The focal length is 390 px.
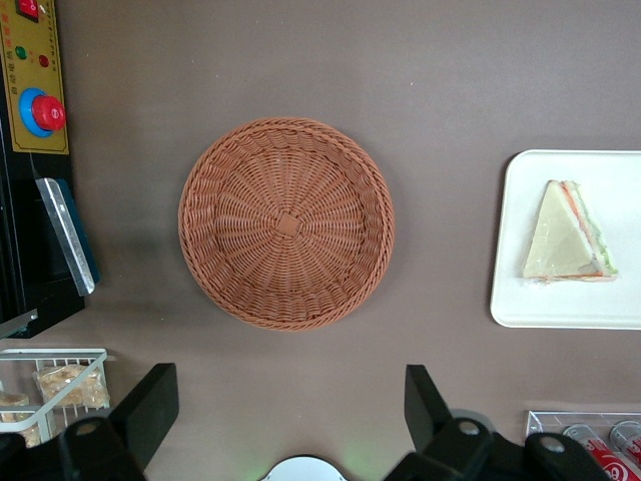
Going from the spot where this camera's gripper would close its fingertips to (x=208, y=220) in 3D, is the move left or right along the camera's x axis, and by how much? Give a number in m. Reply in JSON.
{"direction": "left", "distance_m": 0.153}

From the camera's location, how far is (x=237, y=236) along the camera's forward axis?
0.572m

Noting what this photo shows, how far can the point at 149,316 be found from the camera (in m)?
0.619

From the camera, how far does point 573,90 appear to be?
1.711 ft

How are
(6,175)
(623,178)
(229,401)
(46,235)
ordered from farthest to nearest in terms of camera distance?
(229,401), (623,178), (46,235), (6,175)

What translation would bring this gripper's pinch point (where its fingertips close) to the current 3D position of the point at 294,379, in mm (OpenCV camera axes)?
(-34, 167, 474)

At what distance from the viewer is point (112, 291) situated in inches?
24.08

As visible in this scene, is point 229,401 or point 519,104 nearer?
point 519,104

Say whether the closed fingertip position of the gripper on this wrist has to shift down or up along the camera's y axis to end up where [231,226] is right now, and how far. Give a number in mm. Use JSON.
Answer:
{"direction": "up", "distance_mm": 80}

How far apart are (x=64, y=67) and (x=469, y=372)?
75.2cm

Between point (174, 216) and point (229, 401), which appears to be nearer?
point (174, 216)

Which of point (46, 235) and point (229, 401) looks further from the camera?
point (229, 401)

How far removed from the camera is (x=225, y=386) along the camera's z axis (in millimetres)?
645

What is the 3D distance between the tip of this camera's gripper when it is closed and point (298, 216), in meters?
0.408

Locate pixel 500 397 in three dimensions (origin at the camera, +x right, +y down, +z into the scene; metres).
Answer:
(0.290, 0.248, 0.633)

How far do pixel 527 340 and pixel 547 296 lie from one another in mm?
77

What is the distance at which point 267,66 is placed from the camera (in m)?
0.527

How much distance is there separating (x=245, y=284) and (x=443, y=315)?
307mm

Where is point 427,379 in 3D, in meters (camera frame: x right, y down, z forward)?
(0.036, 0.046, 0.133)

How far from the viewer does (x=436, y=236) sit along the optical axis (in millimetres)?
575

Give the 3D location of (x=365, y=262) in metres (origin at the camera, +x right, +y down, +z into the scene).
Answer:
(0.059, 0.023, 0.549)

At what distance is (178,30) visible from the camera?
1.710 ft

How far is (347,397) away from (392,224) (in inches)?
12.22

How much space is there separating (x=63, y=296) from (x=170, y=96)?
0.315m

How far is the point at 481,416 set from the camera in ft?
2.105

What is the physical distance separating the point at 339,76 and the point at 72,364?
609 millimetres

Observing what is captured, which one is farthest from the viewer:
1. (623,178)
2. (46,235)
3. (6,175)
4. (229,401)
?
(229,401)
